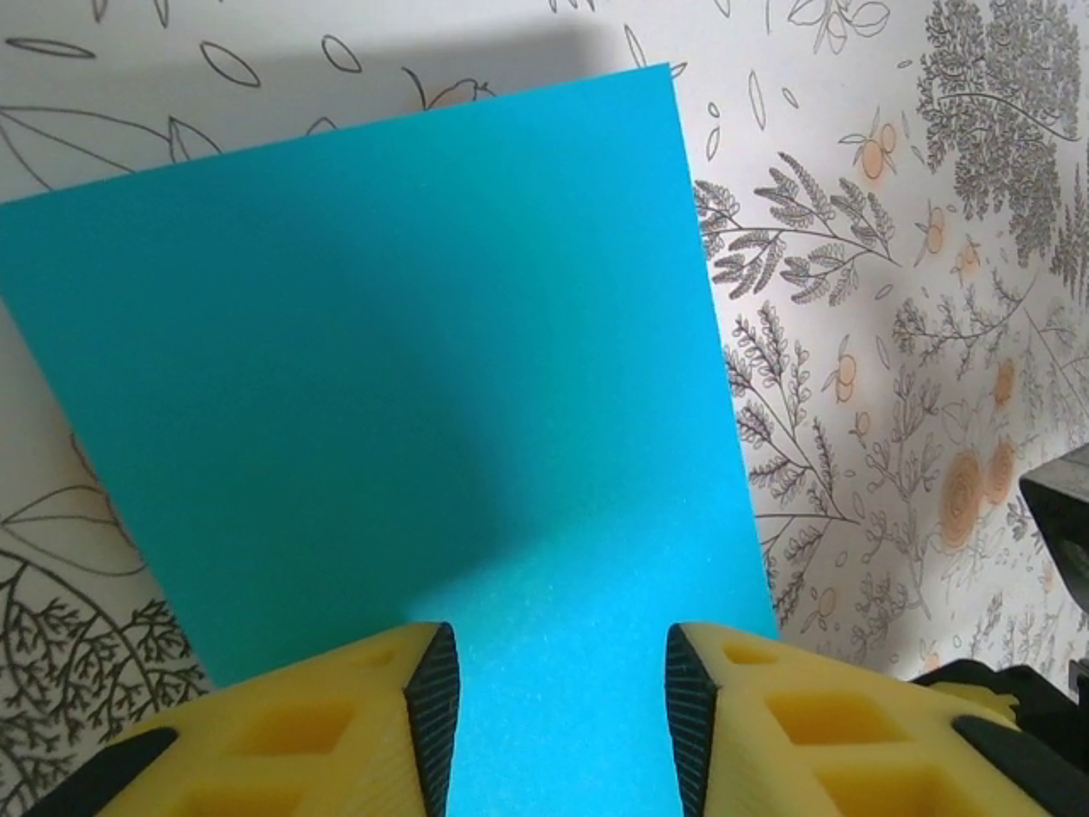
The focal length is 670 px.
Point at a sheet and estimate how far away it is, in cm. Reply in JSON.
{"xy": [392, 373], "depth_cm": 9.0}
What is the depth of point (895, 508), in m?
0.22
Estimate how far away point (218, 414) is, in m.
0.08
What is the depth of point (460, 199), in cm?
9.2
